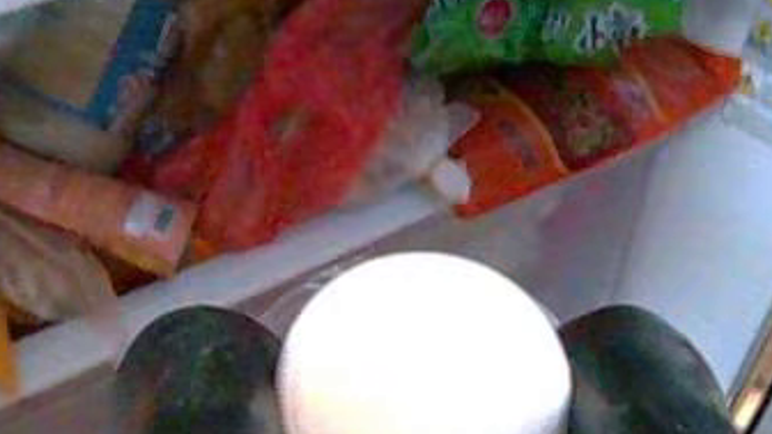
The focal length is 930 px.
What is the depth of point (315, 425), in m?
0.085
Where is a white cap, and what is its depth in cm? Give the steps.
Pixel: (421, 373)
Endpoints: (281, 404), (568, 404)
Apparent span = 568 - 281 = 287 px
Real span ≈ 2.7 cm
Distance = focal length × real span / apparent span = 930 × 2.7 / 287 = 8.7 cm
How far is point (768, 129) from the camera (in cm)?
60.0
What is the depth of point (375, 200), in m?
0.554
